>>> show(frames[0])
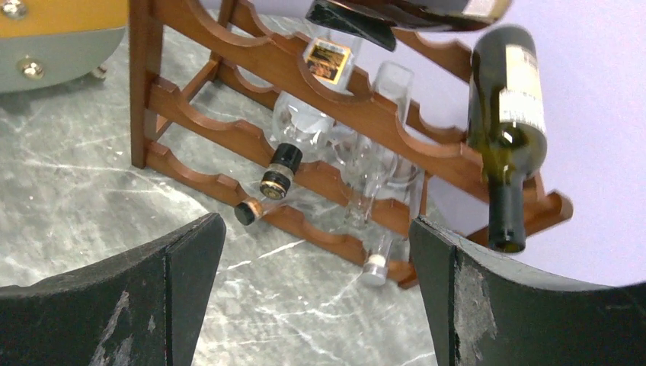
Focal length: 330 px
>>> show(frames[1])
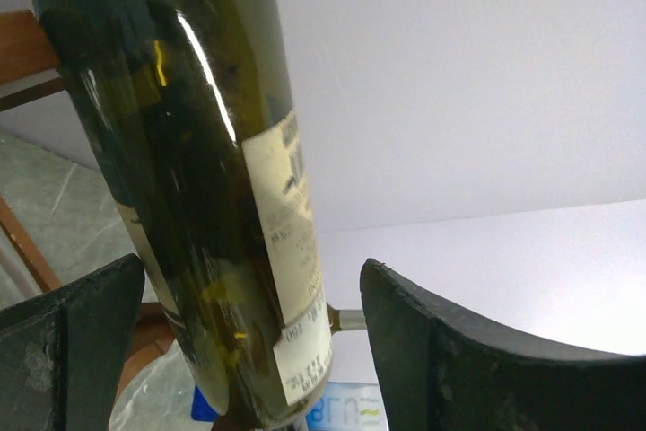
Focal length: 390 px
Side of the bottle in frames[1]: left.
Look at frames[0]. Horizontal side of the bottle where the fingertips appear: left
